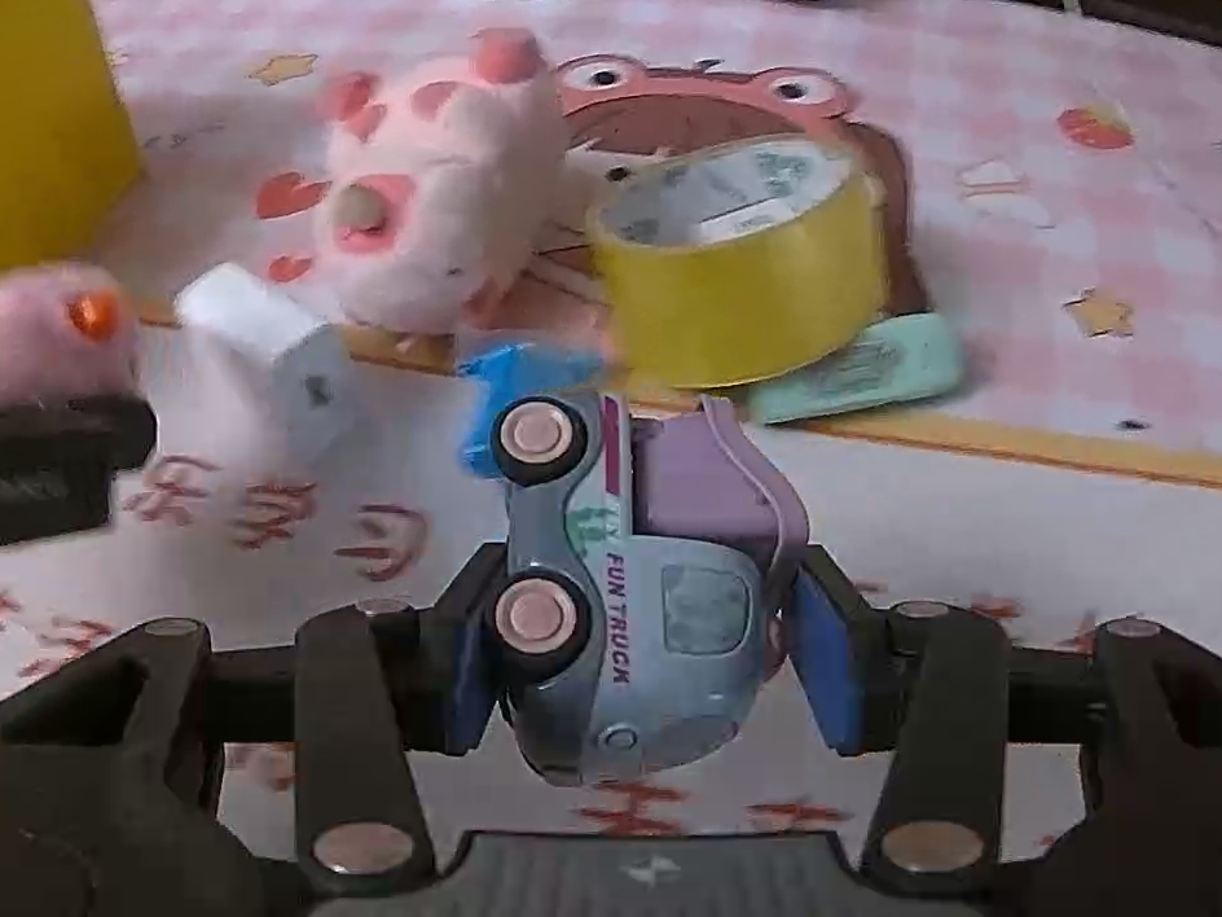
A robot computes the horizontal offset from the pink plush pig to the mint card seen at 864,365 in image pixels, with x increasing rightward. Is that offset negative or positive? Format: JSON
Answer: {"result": "positive"}
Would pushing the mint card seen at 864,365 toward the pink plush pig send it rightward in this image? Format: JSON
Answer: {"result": "no"}
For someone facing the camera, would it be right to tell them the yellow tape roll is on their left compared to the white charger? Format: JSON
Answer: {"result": "yes"}
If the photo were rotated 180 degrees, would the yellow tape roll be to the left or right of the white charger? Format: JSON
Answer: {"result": "left"}
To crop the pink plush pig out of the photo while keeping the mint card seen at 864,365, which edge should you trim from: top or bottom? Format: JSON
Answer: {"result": "top"}
